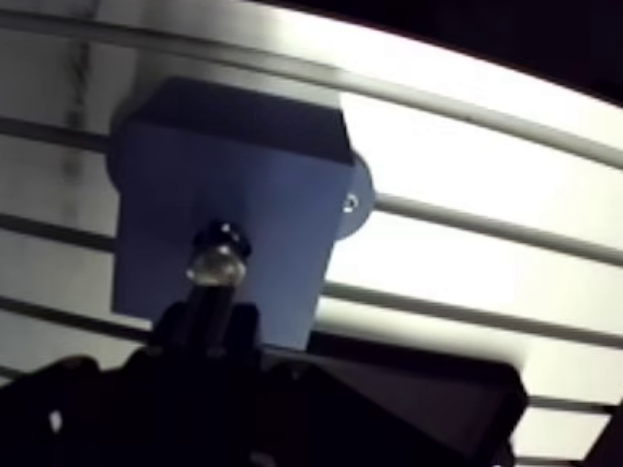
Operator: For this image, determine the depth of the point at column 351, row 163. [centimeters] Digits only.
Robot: 20
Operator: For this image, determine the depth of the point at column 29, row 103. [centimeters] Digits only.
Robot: 25
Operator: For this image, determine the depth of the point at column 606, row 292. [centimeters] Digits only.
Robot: 30
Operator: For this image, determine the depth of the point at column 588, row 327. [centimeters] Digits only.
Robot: 31
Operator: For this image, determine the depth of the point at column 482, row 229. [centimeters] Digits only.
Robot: 29
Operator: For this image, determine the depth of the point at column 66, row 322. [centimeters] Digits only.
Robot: 31
